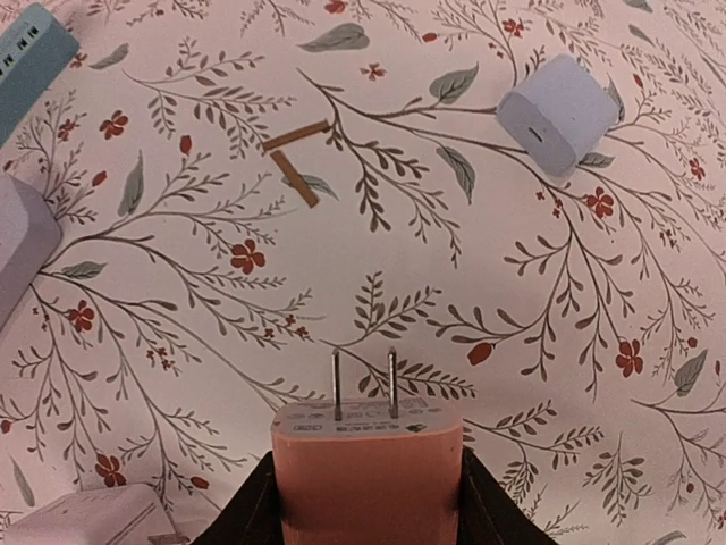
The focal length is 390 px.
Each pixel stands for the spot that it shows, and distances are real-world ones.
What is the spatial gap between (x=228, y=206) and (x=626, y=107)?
0.21m

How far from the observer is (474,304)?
0.500ft

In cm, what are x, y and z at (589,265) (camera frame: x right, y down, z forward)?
(10.2, -0.2, 15.6)

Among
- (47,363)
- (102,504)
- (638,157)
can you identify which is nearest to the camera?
(102,504)

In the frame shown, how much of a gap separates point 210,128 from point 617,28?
0.824 feet

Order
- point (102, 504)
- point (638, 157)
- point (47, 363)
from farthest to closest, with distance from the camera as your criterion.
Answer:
point (638, 157) > point (47, 363) > point (102, 504)

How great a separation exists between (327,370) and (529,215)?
108mm

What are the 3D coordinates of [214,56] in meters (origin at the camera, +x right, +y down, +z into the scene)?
(-0.076, -0.108, 0.165)

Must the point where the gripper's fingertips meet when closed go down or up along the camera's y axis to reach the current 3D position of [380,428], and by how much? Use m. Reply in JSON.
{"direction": "up", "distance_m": 0.020}

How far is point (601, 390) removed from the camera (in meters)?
0.15

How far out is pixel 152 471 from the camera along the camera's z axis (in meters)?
0.14

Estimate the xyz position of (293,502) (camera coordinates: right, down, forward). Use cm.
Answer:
(-1.5, 4.9, 7.1)

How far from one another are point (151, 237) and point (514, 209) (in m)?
0.16

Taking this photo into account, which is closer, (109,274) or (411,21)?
(109,274)

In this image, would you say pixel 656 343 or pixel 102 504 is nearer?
pixel 102 504

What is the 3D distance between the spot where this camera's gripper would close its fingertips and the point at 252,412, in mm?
69

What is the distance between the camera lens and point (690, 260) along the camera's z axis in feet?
0.52

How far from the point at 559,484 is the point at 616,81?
0.22 metres

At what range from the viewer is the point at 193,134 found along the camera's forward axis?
0.520ft

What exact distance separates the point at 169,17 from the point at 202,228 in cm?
13.4

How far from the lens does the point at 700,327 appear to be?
0.15 metres

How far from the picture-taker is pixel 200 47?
16.6 cm

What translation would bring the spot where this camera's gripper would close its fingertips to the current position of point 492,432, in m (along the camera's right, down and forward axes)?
(0.052, 0.015, 0.052)

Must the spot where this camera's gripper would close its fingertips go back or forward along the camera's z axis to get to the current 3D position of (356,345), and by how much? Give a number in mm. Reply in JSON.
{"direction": "forward", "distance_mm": 56}

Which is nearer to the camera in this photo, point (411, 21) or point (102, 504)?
point (102, 504)

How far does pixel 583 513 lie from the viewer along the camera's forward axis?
5.53 inches

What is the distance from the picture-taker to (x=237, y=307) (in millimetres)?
149
